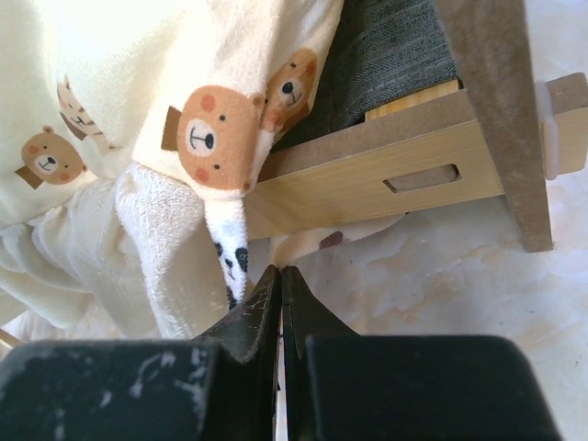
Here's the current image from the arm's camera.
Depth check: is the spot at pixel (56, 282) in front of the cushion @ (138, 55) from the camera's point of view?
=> no
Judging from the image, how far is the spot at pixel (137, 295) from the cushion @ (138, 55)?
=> 111 mm
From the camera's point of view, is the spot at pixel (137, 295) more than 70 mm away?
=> yes
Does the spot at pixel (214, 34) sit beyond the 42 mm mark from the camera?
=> yes
